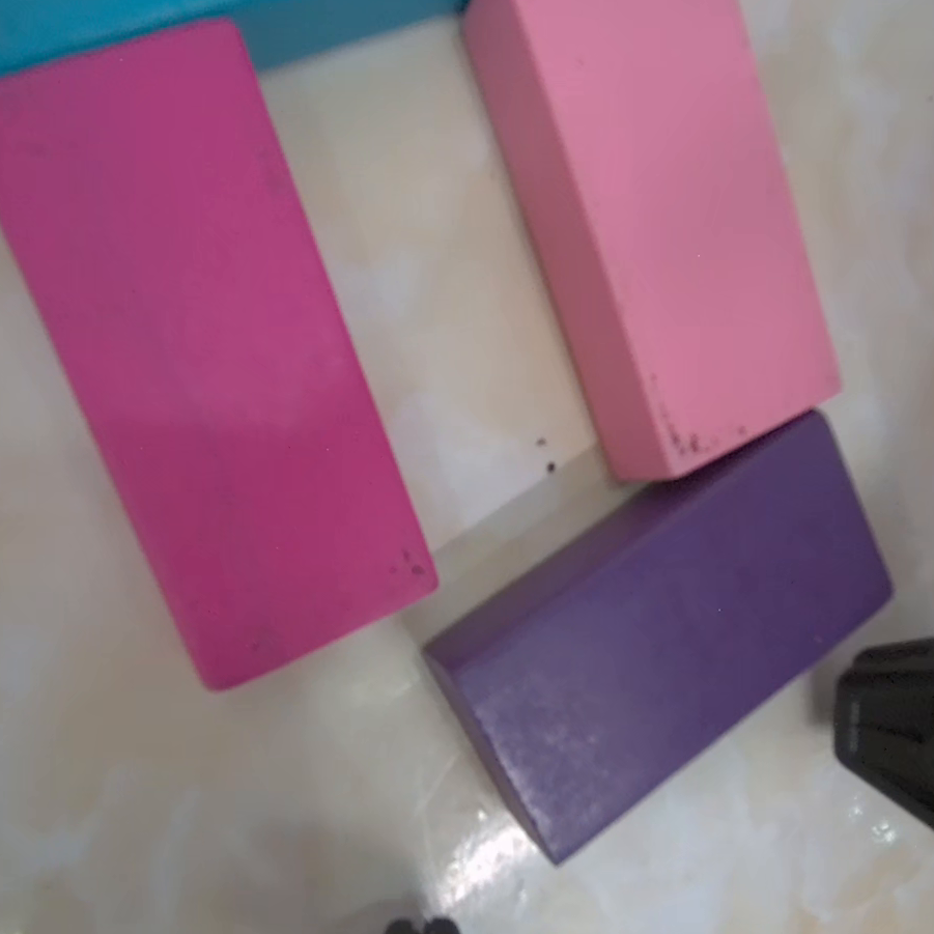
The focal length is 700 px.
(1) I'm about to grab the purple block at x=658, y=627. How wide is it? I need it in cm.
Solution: ~3.1 cm
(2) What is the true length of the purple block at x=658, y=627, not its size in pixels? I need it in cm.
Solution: ~6.1 cm
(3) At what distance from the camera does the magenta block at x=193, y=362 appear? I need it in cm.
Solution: ~7.2 cm
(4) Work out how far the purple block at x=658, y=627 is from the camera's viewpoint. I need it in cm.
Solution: ~9.0 cm
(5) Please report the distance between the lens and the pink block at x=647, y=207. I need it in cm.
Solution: ~8.3 cm
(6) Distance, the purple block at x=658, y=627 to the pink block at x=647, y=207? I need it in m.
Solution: ~0.048 m
